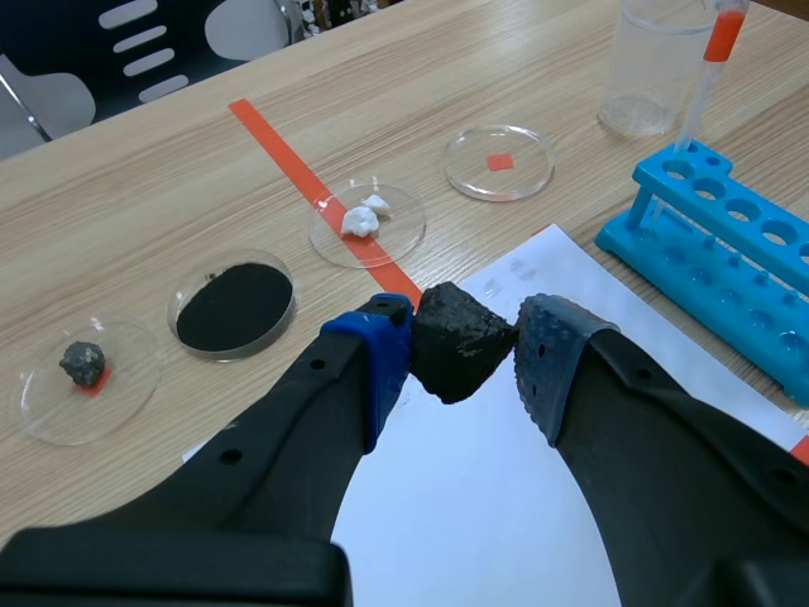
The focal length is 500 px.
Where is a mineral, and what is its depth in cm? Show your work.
Position in the image: (456, 339)
Opposite edges: (422, 385), (480, 303)
Apparent span = √((480 - 422)² + (385 - 303)²) = 100 px
Real span ≈ 3.0 cm
Distance = focal length · real span / apparent span = 500 · 3.0 / 100 = 15.0 cm
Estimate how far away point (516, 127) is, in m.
0.452
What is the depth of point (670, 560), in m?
0.085
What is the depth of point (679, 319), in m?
0.326
